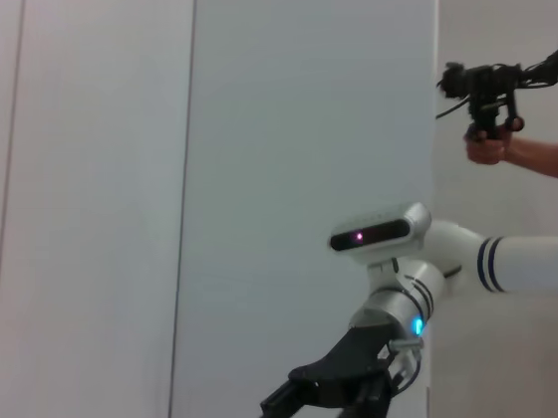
Estimate how far from the lens the spot at (148, 293) is. Use centimetres. No need to be exact.

About 89 cm.

Estimate how far from the lens the spot at (214, 412) is. Use centimetres. No need to be exact.

About 93 cm.

Estimate how far from the lens the spot at (77, 213) is. Use centimetres. No need to be exact.

About 73 cm.

